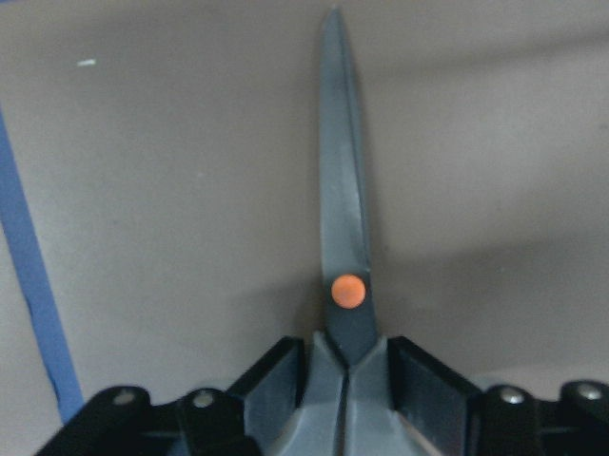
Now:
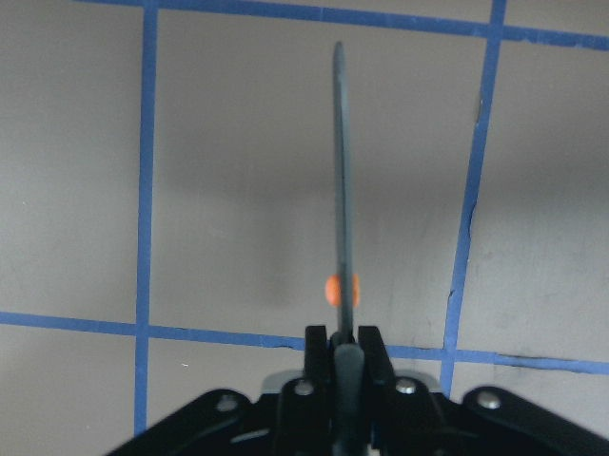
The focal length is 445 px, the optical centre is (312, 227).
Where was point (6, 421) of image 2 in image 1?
out of view
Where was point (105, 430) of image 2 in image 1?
out of view
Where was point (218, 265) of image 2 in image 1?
out of view
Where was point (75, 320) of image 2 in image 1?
out of view
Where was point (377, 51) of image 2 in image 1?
out of view
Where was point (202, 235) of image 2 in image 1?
out of view
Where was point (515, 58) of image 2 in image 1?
out of view
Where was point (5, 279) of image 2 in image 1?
out of view
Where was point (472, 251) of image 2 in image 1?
out of view
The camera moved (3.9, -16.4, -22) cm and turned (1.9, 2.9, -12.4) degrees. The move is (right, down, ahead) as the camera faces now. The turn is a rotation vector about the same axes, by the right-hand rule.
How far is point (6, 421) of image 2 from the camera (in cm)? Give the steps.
Match in image 1: out of view, so can't triangulate
Depth by eye ≈ 35.8 cm
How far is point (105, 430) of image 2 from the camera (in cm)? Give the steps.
Match in image 1: out of view, so can't triangulate
Depth by eye ≈ 35.9 cm
